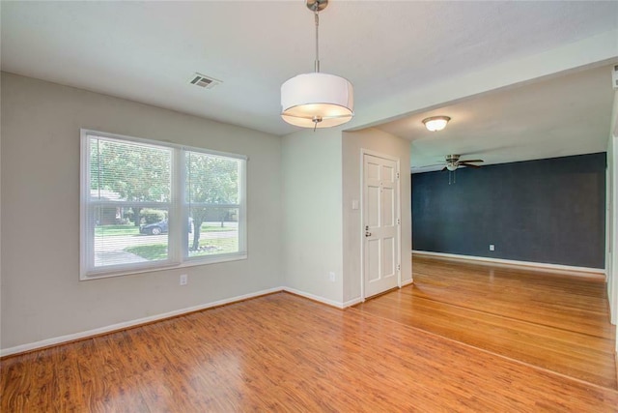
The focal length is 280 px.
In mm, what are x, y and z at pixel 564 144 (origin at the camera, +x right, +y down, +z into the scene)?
(4539, -1098, 5062)

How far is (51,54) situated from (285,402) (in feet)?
10.2

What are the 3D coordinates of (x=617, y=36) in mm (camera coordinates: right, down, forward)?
(2046, -1127, 1889)

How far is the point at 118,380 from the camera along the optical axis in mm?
2137

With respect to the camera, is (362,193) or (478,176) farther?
(478,176)

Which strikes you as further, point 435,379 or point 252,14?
point 435,379

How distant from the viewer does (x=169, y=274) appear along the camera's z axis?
134 inches

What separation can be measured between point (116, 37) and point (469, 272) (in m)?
6.56

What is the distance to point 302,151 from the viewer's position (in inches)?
167

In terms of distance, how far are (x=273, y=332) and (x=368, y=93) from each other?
267 centimetres

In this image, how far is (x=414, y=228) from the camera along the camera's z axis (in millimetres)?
8312

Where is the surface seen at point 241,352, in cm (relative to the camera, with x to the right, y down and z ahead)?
(-60, 130, 254)

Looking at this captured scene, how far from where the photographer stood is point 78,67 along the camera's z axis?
242cm

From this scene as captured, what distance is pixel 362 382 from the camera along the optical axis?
6.89ft

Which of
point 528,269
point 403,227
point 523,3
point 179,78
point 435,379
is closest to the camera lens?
point 523,3

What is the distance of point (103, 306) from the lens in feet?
9.59

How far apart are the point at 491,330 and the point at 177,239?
3674 millimetres

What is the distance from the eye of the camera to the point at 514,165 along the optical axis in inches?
261

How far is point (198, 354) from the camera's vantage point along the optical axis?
2516 mm

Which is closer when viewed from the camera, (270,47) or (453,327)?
(270,47)

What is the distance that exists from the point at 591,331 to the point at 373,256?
239cm

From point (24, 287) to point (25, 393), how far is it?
963 mm

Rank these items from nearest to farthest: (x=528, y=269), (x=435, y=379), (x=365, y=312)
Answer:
(x=435, y=379)
(x=365, y=312)
(x=528, y=269)
